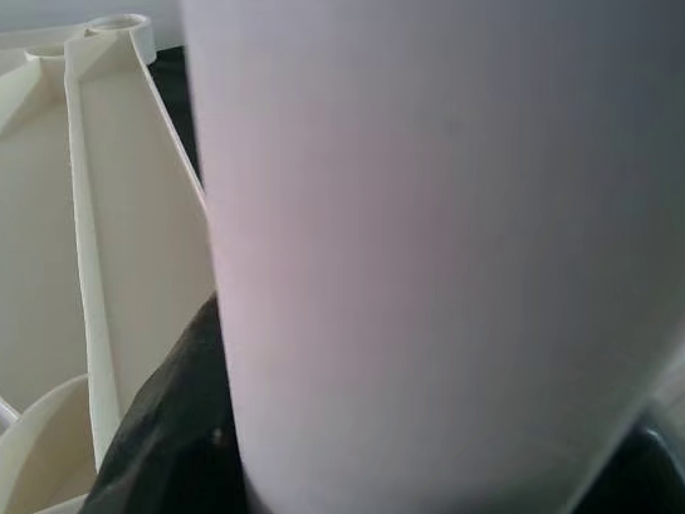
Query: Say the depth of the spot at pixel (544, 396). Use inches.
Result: 2.2 inches
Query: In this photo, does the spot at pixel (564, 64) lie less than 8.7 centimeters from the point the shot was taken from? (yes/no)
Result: yes
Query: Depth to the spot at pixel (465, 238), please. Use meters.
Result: 0.047 meters
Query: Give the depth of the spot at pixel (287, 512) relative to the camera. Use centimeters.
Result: 6.0 centimeters
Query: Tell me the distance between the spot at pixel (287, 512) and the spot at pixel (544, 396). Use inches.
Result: 1.3 inches
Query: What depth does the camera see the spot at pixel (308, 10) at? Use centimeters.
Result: 4.4 centimeters
